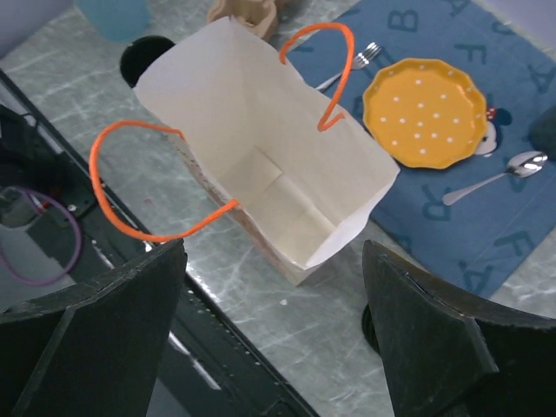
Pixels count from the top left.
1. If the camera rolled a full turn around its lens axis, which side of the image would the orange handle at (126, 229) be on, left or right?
Left.
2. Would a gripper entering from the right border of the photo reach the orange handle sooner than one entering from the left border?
No.
